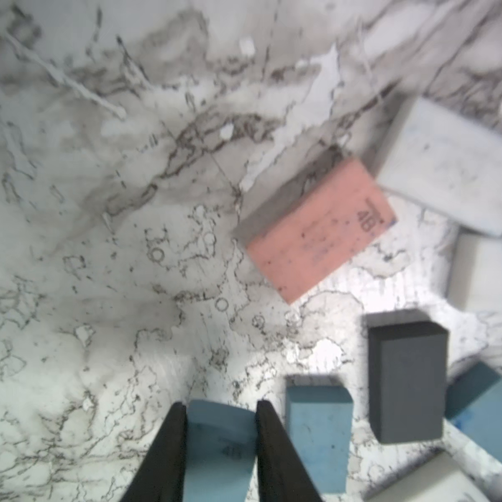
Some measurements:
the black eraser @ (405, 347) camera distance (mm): 99
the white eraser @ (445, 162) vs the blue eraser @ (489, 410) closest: white eraser
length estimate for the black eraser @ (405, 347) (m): 0.04
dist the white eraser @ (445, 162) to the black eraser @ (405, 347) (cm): 6
